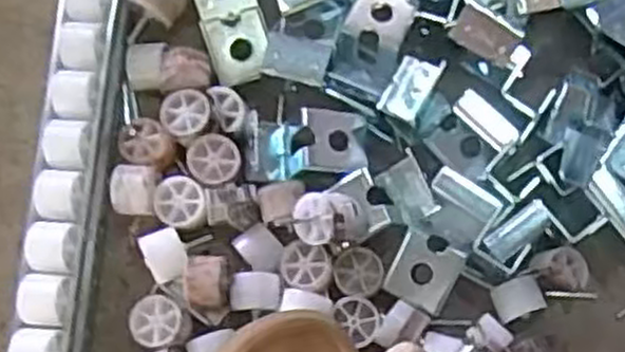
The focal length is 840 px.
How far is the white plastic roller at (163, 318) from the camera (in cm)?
57.3
